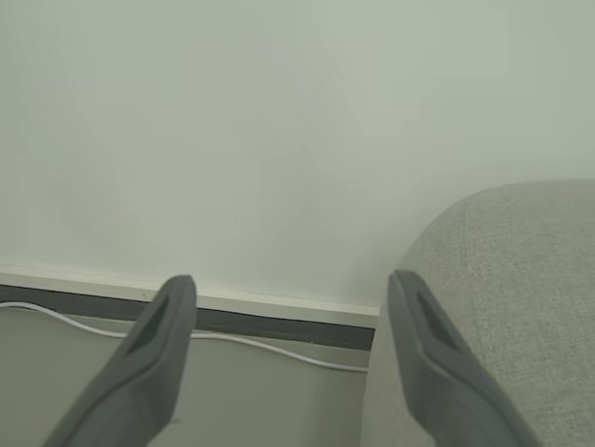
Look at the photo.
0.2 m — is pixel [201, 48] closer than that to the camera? No.
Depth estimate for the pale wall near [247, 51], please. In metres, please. 0.441 m.
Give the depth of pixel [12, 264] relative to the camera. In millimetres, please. 663 mm.
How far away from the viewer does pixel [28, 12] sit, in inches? 17.6 in.
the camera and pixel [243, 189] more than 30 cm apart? Yes.
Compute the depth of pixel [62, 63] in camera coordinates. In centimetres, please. 47.2 cm.
